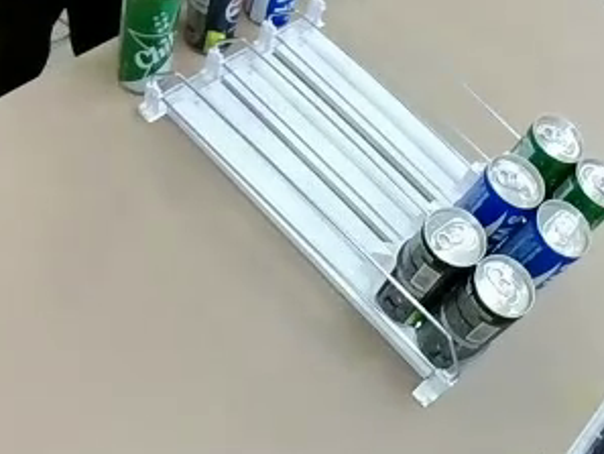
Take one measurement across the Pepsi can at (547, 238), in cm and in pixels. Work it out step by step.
True span ~ 4.7 cm
Opposite edges: (528, 221), (572, 261)
Span in the image = sqrt((572 - 528)**2 + (261 - 221)**2) = 59 px
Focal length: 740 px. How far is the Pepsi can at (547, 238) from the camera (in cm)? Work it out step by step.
Depth = focal length * true span / span in the image = 740 * 4.7 / 59 = 58.9 cm
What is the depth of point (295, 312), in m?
0.629
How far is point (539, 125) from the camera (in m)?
0.597
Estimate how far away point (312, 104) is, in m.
0.725
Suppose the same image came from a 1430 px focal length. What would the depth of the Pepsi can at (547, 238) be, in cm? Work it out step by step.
Depth = focal length * true span / span in the image = 1430 * 4.7 / 59 = 113.9 cm
